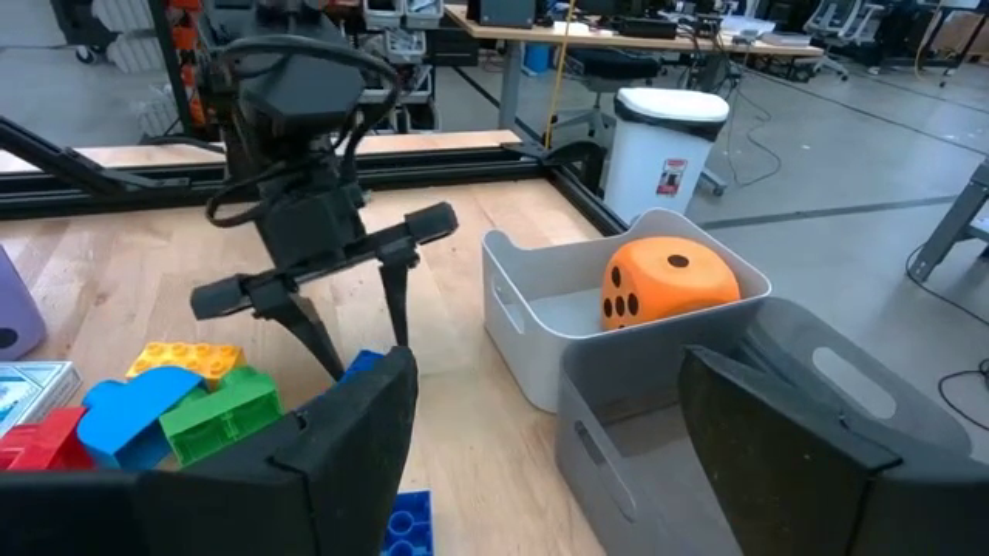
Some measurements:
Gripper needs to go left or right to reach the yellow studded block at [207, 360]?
left

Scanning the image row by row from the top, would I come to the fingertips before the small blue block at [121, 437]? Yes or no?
yes

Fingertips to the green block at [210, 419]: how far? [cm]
approx. 26.3 centimeters

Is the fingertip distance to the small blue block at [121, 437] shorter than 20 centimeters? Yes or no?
no

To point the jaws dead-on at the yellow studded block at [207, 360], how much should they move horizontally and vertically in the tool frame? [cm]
20.7 centimeters left, 11.5 centimeters down

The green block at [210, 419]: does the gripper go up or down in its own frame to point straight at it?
down

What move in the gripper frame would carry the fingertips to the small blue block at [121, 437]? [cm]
21.8 centimeters left, 12.2 centimeters down, 13.0 centimeters forward

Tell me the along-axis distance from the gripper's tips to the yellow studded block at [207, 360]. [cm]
approx. 20.2 centimeters

